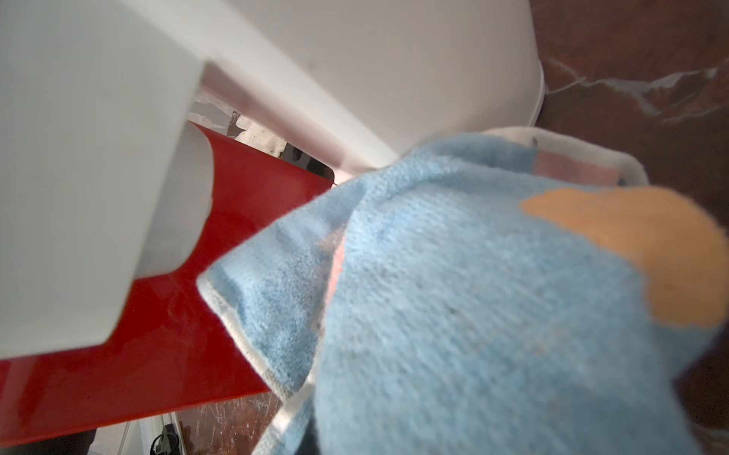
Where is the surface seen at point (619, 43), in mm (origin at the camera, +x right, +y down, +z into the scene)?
(131, -89, 137)

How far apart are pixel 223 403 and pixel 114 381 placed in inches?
8.31

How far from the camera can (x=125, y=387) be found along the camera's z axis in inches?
5.87

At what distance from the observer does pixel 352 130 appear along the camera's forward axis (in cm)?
6.5

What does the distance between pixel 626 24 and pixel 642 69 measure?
0.027 m

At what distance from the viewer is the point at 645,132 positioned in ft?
0.409

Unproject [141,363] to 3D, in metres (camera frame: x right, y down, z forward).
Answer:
(-0.139, 0.079, 0.154)

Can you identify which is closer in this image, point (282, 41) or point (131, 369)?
point (282, 41)

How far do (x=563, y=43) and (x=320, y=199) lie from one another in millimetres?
174

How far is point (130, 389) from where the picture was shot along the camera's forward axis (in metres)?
0.150

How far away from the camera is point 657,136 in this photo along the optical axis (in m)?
0.122

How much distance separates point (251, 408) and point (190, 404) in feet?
0.425

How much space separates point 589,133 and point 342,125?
0.144m

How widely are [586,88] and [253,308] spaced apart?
0.191 meters

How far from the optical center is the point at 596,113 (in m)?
0.138

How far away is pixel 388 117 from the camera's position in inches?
2.63

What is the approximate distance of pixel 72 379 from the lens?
5.30 inches

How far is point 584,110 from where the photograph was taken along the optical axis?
14.1 centimetres

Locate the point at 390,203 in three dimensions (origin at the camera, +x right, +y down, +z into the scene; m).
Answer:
(0.006, -0.005, 0.063)
